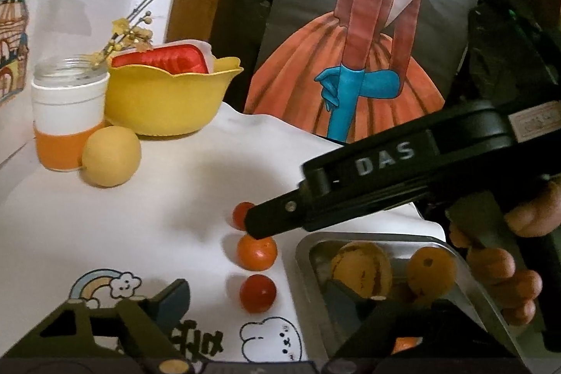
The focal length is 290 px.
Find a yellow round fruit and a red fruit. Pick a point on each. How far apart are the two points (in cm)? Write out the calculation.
Yellow round fruit: at (362, 264), depth ≈ 19.0 cm
Red fruit: at (258, 291), depth ≈ 17.7 cm
Gap in the image plane ≈ 7.3 cm
Depth gap = 19.0 - 17.7 = 1.3 cm
Straight-line distance = √(gap in the image plane² + depth gap²) = √(7.3² + 1.3²) = 7.4 cm
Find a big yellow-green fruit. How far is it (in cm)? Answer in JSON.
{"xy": [112, 151], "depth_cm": 22.5}
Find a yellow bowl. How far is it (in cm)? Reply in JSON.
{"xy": [149, 100], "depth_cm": 28.0}
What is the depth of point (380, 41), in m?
0.613
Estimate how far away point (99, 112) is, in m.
0.241
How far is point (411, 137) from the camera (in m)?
0.090
